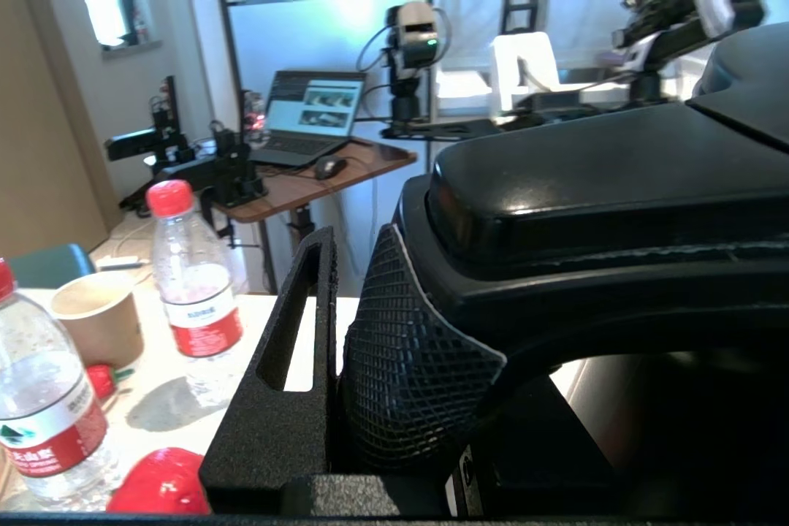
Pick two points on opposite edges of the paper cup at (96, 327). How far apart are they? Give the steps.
Physical size: about 9.6 cm
Edges: (88, 275), (103, 364)
Size in the image = sqrt((103 - 88)^2 + (364 - 275)^2) = 90 px
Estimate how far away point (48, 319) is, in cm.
31.3
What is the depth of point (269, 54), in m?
1.498
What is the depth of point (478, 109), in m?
1.449
